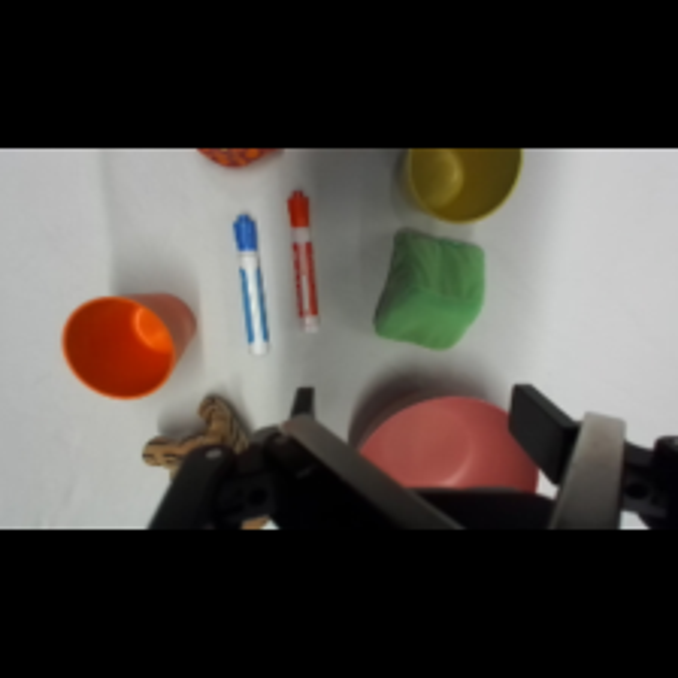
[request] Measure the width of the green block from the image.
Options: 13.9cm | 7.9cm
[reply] 7.9cm
